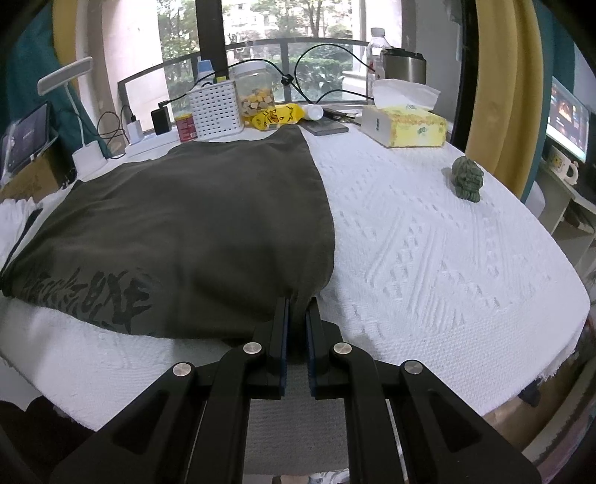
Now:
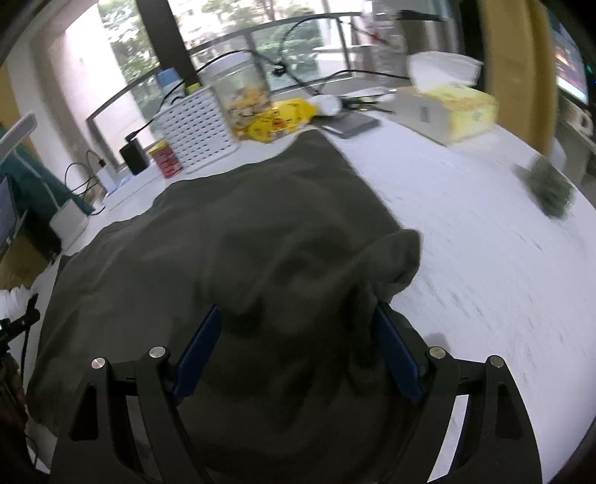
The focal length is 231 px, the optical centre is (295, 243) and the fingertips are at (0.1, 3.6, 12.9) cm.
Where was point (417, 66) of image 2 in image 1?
[380, 89]
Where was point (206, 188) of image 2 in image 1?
[208, 147]
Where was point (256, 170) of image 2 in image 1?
[246, 141]
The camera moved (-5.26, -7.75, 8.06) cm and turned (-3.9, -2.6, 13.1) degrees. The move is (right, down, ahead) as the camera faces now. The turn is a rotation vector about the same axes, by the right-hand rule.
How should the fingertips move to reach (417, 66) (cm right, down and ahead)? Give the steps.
In image 1: (380, 89)
Lens distortion: too large to triangulate
Depth by eye ≈ 16.6 cm
Right of the camera ≈ 13.2 cm
Down from the camera ≈ -19.1 cm
Offset = (right, down, depth) - fingertips = (13.2, -19.1, 16.6) - (0.1, 3.6, 12.9) = (13.1, -22.7, 3.7) cm
If I closed now, would that point be between the fingertips? no
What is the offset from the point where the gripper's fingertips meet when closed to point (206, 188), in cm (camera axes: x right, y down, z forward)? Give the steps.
In image 1: (208, 147)
Lens distortion: too large to triangulate
Depth by eye ≈ 23.7 cm
Right of the camera ≈ -9.8 cm
Down from the camera ≈ -6.0 cm
Offset = (right, down, depth) - fingertips = (-9.8, -6.0, 23.7) - (0.1, 3.6, 12.9) = (-9.9, -9.6, 10.8) cm
If I closed now, would that point be between the fingertips? no
